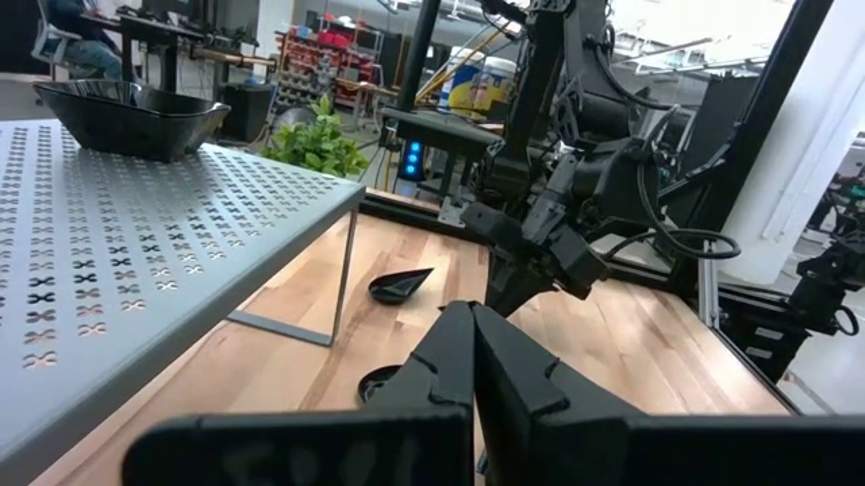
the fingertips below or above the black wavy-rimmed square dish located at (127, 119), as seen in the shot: Below
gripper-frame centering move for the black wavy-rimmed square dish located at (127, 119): Left 21.0 centimeters, up 3.8 centimeters
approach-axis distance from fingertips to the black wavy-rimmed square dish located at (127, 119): 19.4 centimeters
